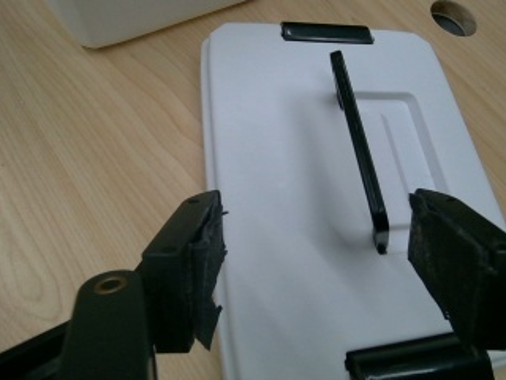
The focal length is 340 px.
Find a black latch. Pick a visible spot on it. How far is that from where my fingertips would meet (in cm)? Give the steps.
Where the fingertips would meet: at (314, 216), depth ≈ 11.2 cm
Black latch: at (326, 30), depth ≈ 24.7 cm
Forward = object depth - fingertip depth = 24.7 - 11.2 = 13.5 cm
Right of the fingertips ≈ 2.0 cm
Down from the fingertips ≈ -12.4 cm
Straight-line distance = √(forward² + right² + down²) = √(13.5² + 2.0² + (-12.4)²) = 18.4 cm
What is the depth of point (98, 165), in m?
0.20
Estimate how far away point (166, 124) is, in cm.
22.3
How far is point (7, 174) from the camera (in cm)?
18.9
